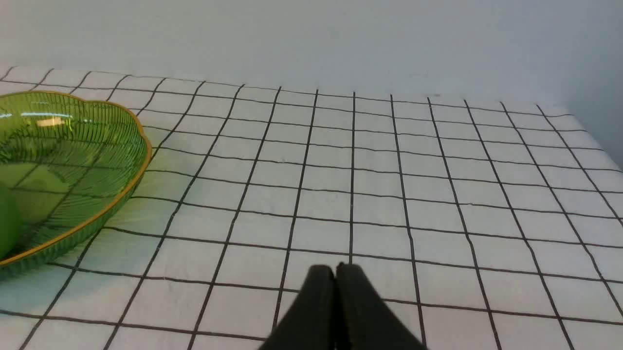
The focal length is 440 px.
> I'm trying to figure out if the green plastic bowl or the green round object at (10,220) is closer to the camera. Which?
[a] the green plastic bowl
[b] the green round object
[b] the green round object
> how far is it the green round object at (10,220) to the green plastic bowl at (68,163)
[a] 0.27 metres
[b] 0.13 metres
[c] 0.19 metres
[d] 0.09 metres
[b] 0.13 metres
